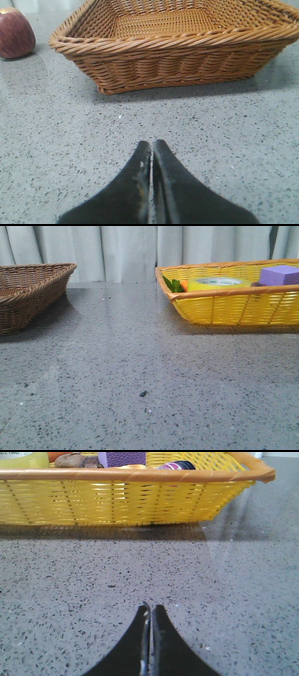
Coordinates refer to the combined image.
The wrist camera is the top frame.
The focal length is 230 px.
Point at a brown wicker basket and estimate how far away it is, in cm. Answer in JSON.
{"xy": [177, 42], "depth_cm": 18.8}
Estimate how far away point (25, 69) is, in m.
0.321
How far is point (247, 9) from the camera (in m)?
0.305
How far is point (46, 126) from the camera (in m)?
0.214
